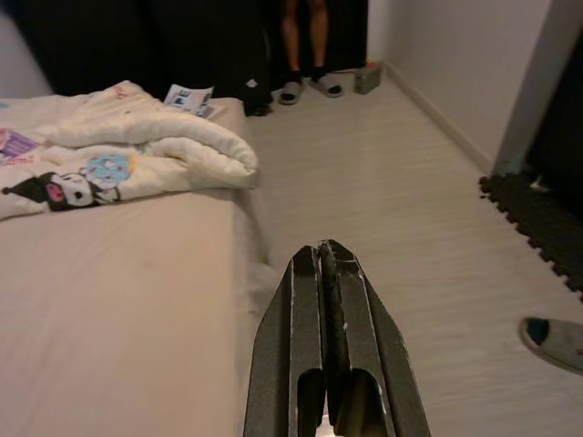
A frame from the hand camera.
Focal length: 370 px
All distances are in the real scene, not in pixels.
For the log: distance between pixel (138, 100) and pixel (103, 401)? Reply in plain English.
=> Around 85.6 cm, point to point.
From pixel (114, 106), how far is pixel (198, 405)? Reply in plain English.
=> Looks like 87.0 cm.
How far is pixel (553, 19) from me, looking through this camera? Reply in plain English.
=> That's 105.4 cm.
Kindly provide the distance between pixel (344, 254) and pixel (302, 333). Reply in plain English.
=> roughly 3.3 cm
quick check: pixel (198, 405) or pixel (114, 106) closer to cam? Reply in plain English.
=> It's pixel (198, 405).
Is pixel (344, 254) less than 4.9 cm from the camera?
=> No
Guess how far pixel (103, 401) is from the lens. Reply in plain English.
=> The camera is 48.6 cm from pixel (103, 401).
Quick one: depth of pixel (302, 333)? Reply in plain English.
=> The camera is 7.4 cm from pixel (302, 333).
